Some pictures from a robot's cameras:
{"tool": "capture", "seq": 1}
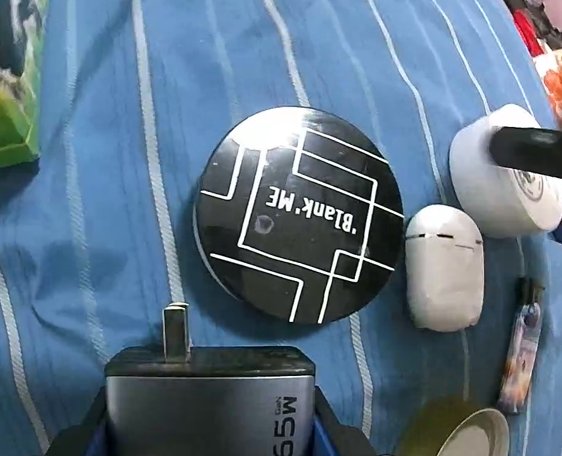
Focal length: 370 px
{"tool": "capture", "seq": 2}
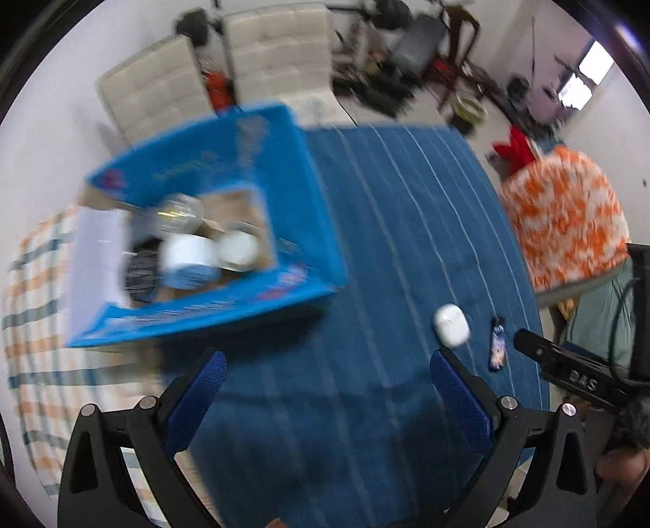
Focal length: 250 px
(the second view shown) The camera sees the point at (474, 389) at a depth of 7.2 centimeters.
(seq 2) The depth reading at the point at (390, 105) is 134.0 centimeters.
